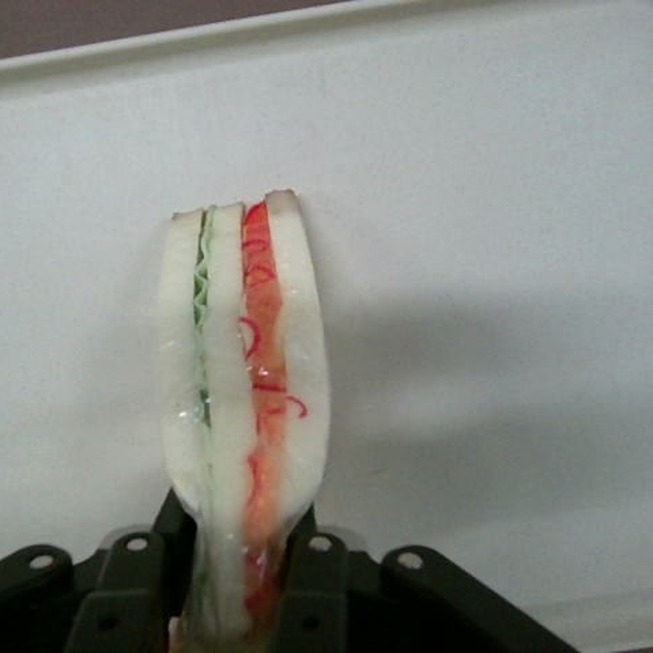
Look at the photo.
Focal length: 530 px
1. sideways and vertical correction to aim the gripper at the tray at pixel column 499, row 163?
Needs 93 mm to the right and 109 mm up to point at the tray.
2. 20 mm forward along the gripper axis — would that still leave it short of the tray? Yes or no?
yes
